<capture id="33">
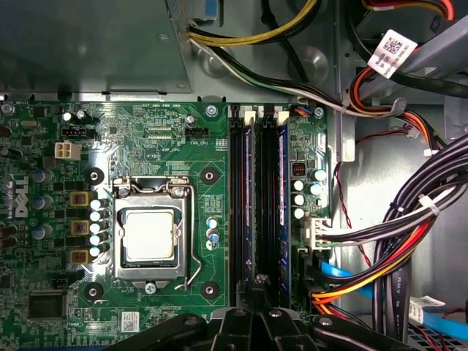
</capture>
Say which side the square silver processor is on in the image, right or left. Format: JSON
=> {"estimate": "left"}
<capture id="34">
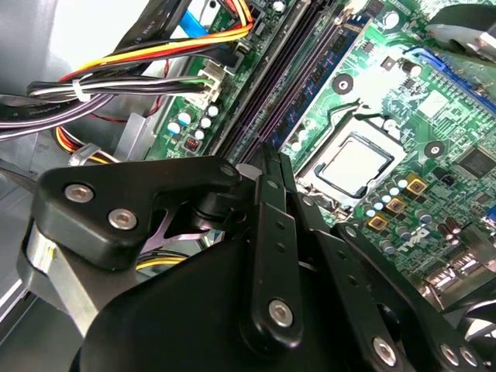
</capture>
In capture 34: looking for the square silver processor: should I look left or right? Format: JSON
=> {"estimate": "right"}
